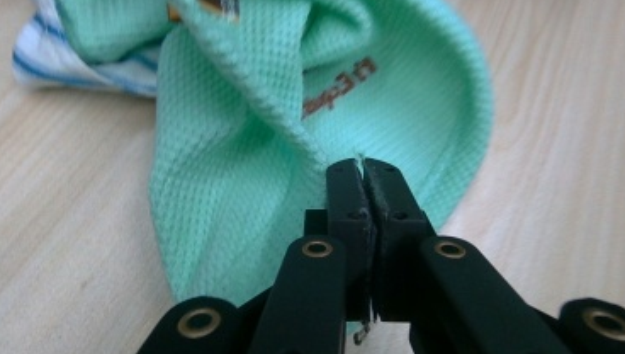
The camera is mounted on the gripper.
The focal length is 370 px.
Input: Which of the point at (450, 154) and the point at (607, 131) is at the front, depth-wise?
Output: point at (450, 154)
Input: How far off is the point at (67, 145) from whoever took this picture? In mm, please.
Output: 121
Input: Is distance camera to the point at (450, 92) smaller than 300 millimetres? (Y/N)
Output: Y.
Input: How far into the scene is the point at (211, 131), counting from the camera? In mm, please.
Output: 95
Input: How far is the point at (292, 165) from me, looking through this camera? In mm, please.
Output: 107
